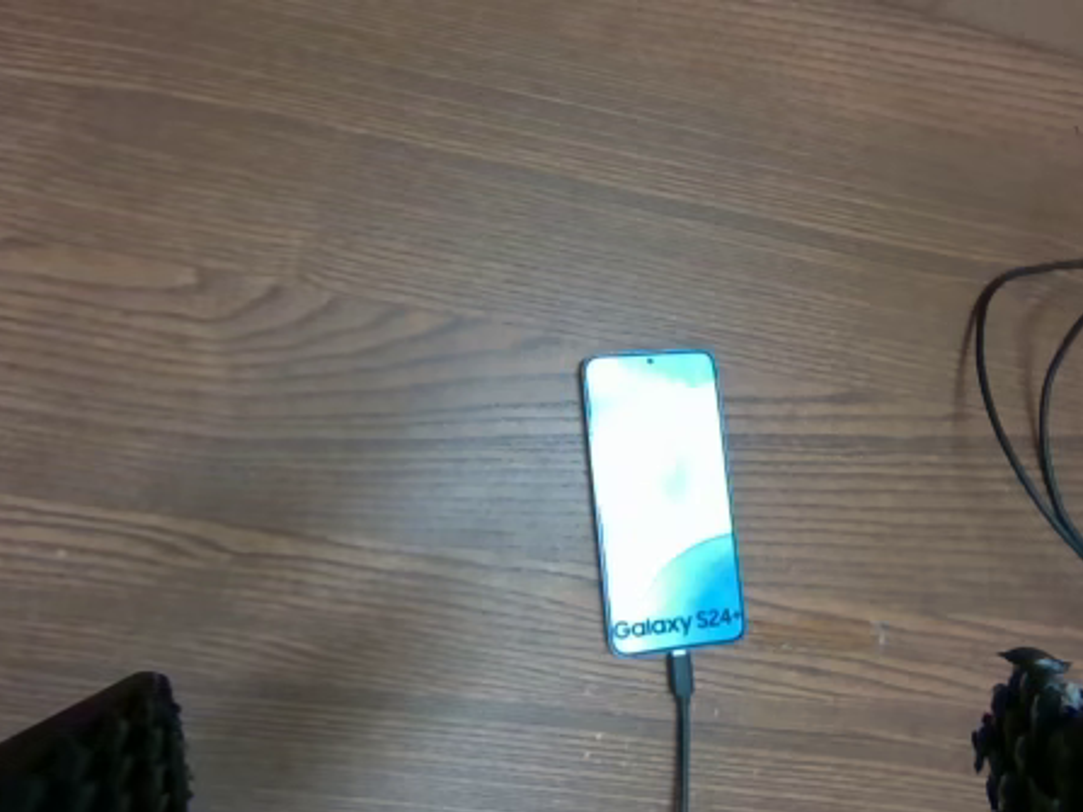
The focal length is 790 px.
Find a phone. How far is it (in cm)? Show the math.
Position in the image: (648, 389)
Edge pixels: (648, 352), (677, 649)
Size in pixels = √((677 − 648)² + (649 − 352)²) = 298 px
Physical size ≈ 15.7 cm
Depth = focal length × physical size / size in pixels = 790 × 15.7 / 298 = 41.6 cm
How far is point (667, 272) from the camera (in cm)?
44.2
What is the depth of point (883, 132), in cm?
48.4
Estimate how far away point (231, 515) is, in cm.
37.9
